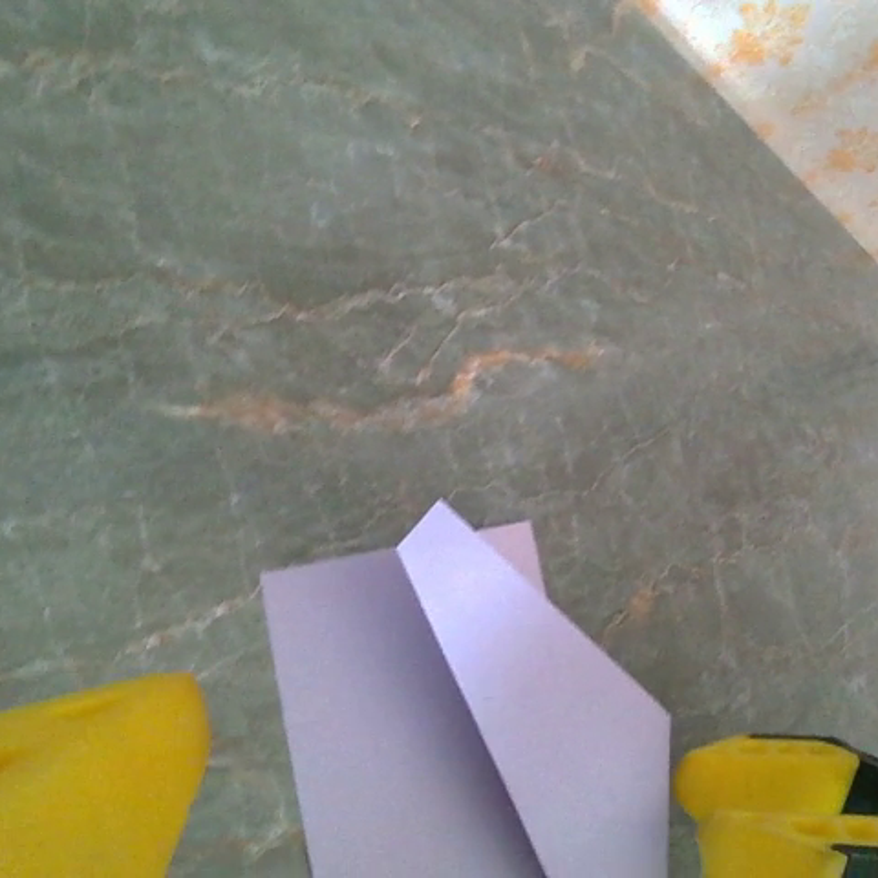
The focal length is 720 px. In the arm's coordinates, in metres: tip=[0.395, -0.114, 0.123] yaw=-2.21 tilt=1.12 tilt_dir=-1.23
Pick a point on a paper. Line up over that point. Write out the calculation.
Paper: pixel (416, 794)
Going straight down, the gripper lands at: (202, 720)
Offset right in the picture ≈ 0.061 m
Offset up in the picture ≈ -0.018 m
Picture right, in the arm's axes = (cos(yaw), sin(yaw)) = (cos(-2.21), sin(-2.21)) = (-0.597, -0.803)
Picture up, in the arm's axes = (-sin(yaw), cos(yaw)) = (0.803, -0.597)
Move = offset right × picture right + offset up × picture up = 0.061 × (-0.597, -0.803) + (-0.018) × (0.803, -0.597) = (-0.051, -0.038) m
Goal = tip + move = (0.395, -0.114) + (-0.051, -0.038) = (0.344, -0.152) m
Distance to move = √((-0.051)² + (-0.038)²) = 0.064 m
Lined up to begin with (within 0.02 m)? 0.064 ≥ 0.02, so no
